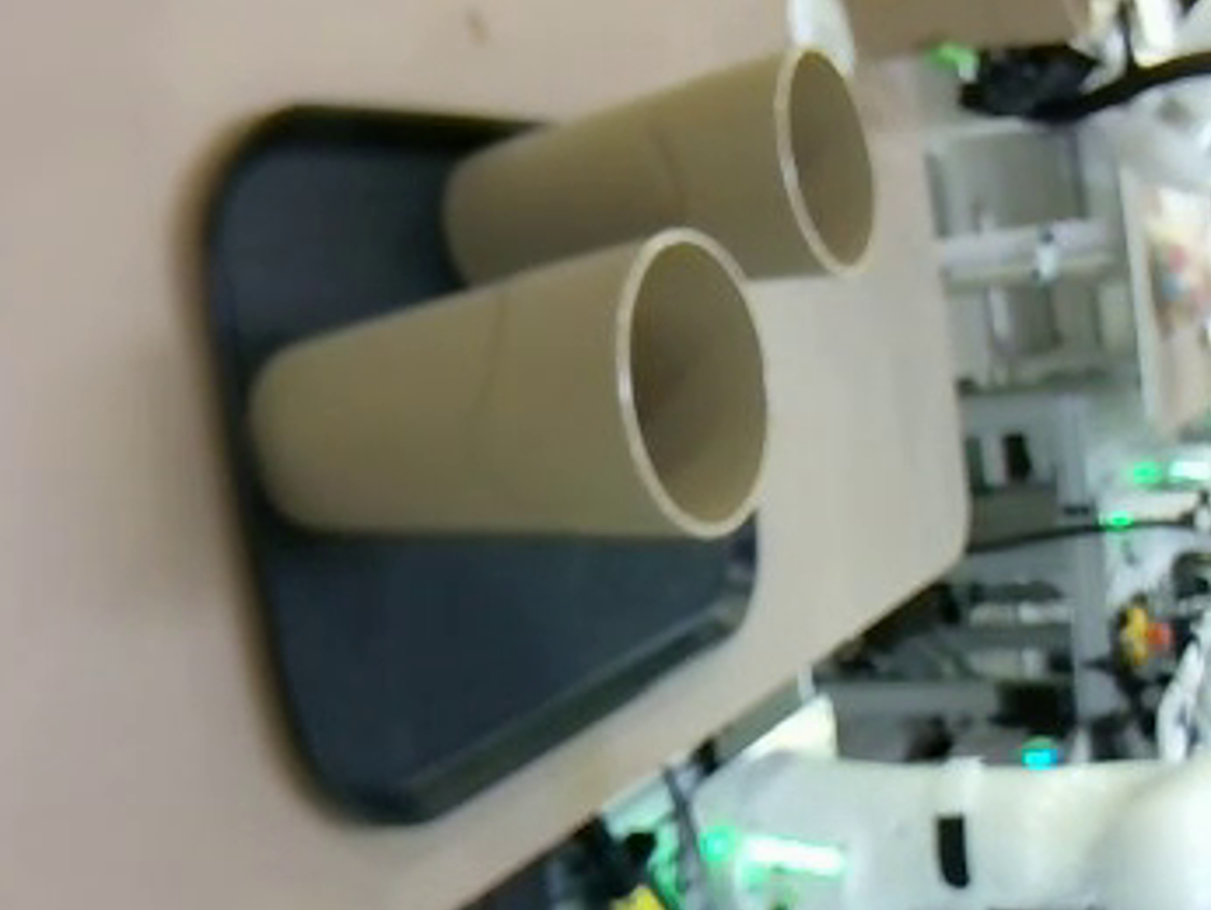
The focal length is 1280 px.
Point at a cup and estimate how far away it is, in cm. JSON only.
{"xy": [575, 397], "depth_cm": 32.3}
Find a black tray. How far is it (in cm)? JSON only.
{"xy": [442, 659], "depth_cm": 48.7}
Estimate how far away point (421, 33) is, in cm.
47.8
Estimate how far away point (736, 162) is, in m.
0.416
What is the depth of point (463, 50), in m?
0.502
